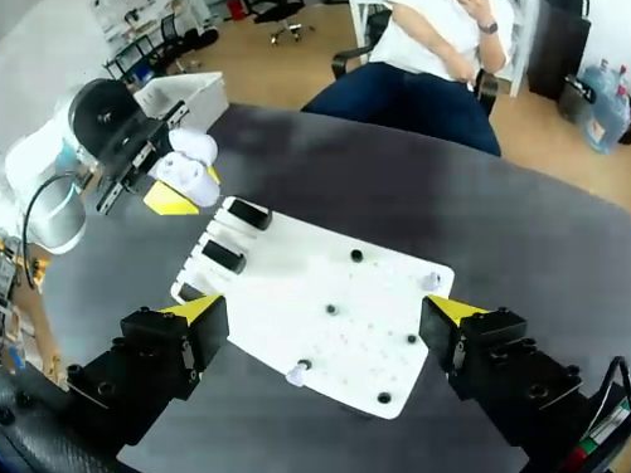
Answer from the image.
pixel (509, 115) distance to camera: 46.5 inches.
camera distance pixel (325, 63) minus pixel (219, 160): 56.4 inches.
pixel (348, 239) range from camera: 11.2 inches.
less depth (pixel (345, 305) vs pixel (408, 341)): Pixel (408, 341).
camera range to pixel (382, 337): 9.1 inches.
